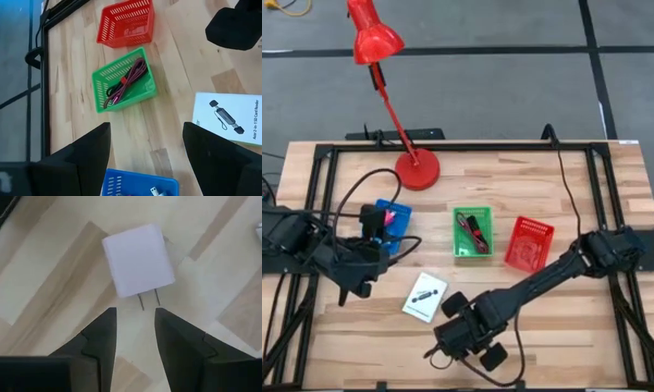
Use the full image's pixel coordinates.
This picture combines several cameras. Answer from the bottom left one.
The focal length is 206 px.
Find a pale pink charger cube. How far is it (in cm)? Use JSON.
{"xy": [138, 259], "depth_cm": 14.0}
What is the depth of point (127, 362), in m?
0.174
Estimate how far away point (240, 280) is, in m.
0.165
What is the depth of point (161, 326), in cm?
9.3
